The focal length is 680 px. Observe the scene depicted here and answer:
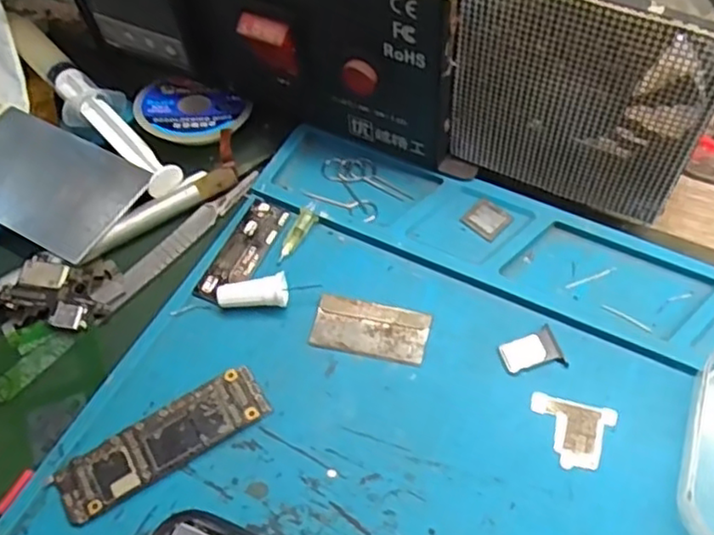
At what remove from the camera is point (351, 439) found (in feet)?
0.690

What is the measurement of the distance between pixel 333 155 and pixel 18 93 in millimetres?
134

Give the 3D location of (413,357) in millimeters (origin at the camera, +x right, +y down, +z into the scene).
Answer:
(19, 29, 222)

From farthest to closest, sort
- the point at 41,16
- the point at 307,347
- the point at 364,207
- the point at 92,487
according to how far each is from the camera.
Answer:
the point at 41,16 > the point at 364,207 > the point at 307,347 > the point at 92,487

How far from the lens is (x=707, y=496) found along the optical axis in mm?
188

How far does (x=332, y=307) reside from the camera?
0.232 meters

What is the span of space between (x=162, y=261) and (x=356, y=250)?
0.230 feet

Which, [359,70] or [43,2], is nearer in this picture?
[359,70]

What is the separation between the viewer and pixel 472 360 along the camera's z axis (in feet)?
0.714

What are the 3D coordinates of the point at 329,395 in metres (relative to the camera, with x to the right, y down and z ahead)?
(-0.009, 0.041, 0.218)

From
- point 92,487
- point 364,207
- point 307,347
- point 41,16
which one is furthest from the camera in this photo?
point 41,16

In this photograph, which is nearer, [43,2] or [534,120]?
[534,120]

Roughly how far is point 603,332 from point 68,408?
0.175 m

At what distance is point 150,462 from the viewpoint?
20.8 centimetres

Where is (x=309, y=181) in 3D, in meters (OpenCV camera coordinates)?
(-0.018, -0.033, 0.265)

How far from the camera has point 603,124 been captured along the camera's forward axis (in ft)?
0.689

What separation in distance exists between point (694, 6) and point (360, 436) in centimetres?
15.9

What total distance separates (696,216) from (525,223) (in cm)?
6.7

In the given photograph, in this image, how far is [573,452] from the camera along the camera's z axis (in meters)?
0.201

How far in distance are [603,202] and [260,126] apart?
138 millimetres

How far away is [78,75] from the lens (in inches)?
11.07

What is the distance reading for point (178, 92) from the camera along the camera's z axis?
0.279 metres
